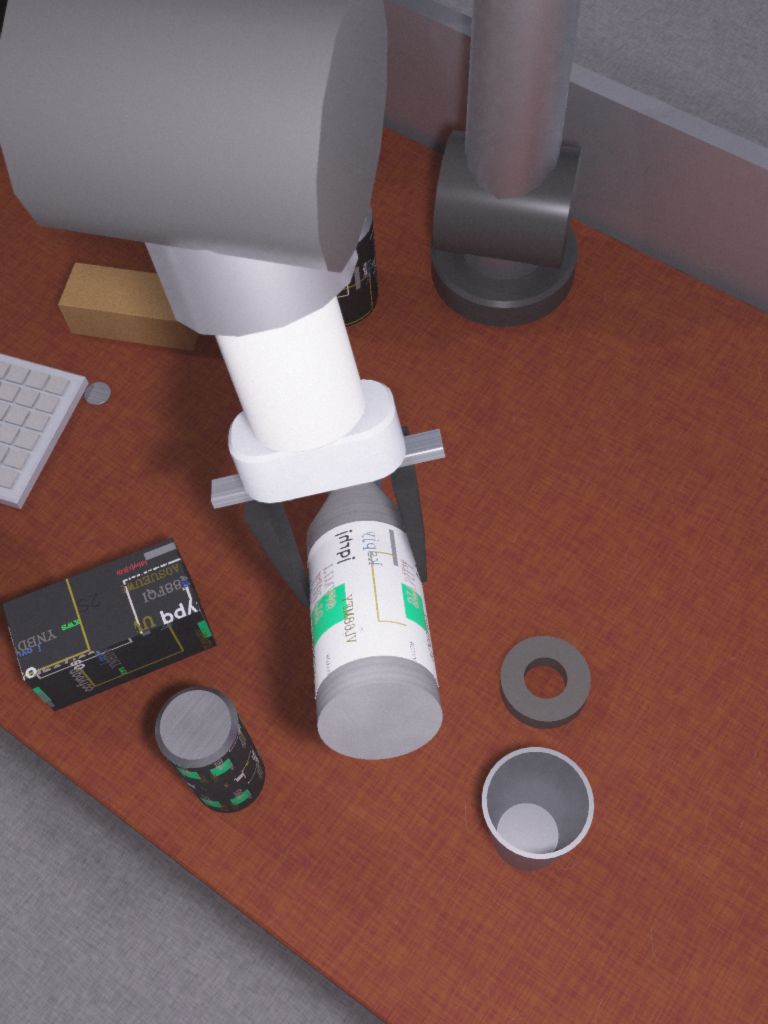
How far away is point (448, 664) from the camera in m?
0.877

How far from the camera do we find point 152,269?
41.94 inches

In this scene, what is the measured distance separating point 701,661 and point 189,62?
646 mm

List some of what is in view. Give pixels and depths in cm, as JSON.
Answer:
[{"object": "box", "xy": [108, 625], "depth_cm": 82.5}]

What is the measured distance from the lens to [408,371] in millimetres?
1001

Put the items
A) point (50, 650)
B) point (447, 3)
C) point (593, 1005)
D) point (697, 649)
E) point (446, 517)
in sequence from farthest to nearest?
point (447, 3), point (446, 517), point (697, 649), point (50, 650), point (593, 1005)

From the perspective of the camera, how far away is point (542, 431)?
0.967 meters

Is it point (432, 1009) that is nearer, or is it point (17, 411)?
point (432, 1009)

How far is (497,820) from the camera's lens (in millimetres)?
809

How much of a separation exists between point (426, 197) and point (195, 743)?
59.7cm

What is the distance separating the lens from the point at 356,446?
0.487 metres

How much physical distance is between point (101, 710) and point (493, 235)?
1.592 ft

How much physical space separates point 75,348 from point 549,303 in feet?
1.381

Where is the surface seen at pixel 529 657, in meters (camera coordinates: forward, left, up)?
(0.857, -0.108, -0.108)

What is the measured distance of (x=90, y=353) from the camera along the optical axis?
1025mm

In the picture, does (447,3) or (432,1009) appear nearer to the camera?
(432,1009)

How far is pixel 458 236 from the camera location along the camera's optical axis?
0.944m

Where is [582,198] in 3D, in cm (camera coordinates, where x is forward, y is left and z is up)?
(105.2, -18.1, 28.6)
